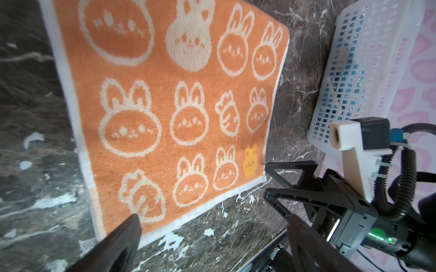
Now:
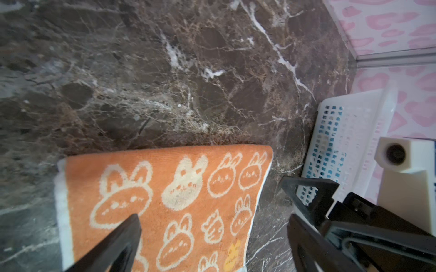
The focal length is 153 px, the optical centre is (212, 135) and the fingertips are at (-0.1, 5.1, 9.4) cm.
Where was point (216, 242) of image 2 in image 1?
[233, 135]
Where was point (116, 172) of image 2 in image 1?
out of view
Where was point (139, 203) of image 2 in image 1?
[140, 38]
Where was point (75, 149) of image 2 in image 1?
out of view
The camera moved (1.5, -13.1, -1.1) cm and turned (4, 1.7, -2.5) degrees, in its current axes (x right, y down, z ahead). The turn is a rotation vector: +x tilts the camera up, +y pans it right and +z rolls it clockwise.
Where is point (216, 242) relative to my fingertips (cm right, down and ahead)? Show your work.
In image 1: (233, 135)
Lens distortion: small, but non-square pixels can throw off triangulation
Depth by eye ≈ 23.3 cm
Right of the camera ≈ 0.7 cm
Down from the camera ≈ 15.2 cm
From the fingertips = (right, down, depth) − fingertips = (0.7, 15.2, 23.3) − (-0.1, 5.1, 9.4) = (0.8, 10.1, 13.9) cm
Between the fingers? no
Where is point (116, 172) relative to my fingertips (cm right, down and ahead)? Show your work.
In image 1: out of view, so can't triangulate
Depth by eye ≈ 12.1 cm
Right of the camera ≈ -7.6 cm
Down from the camera ≈ 2.7 cm
From the fingertips = (right, down, depth) − fingertips = (-7.6, 2.7, 12.1) − (-0.1, 5.1, 9.4) = (-7.5, -2.4, 2.7) cm
Between the fingers? no
